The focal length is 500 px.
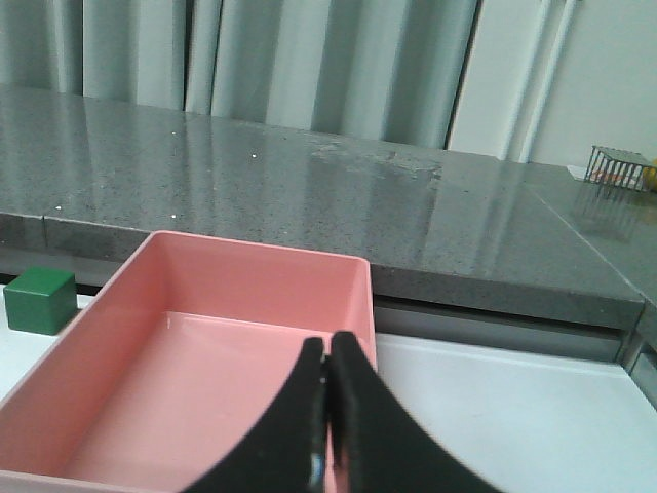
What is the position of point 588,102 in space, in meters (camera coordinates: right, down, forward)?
(0.555, -0.289, 1.098)

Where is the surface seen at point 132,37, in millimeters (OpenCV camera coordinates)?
(-450, -448, 1145)

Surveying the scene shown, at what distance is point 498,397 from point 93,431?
0.389 metres

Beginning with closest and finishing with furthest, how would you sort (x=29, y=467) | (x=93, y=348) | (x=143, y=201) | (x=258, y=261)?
(x=29, y=467), (x=93, y=348), (x=258, y=261), (x=143, y=201)

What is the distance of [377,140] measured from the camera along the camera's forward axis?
1201 mm

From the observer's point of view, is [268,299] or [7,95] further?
[7,95]

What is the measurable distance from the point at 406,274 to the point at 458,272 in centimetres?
6.1

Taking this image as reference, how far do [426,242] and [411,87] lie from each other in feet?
2.138

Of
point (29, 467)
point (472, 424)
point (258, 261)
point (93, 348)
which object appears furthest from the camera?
point (258, 261)

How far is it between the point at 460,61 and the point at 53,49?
914 millimetres

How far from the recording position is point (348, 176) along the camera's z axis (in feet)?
2.874

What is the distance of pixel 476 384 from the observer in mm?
548

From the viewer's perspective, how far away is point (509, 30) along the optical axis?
1.063 meters

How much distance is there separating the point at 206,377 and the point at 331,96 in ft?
2.790

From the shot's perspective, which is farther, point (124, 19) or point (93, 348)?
point (124, 19)

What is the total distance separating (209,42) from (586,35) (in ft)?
2.625

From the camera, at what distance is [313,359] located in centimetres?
9.9

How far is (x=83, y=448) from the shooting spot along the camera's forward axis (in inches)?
15.86

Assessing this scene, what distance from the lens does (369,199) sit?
0.774 m

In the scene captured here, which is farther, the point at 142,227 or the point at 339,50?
the point at 339,50

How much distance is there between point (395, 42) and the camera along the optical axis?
44.41 inches

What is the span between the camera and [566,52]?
1065 millimetres

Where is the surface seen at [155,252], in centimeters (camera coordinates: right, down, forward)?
(-19.1, 1.8, 54.4)
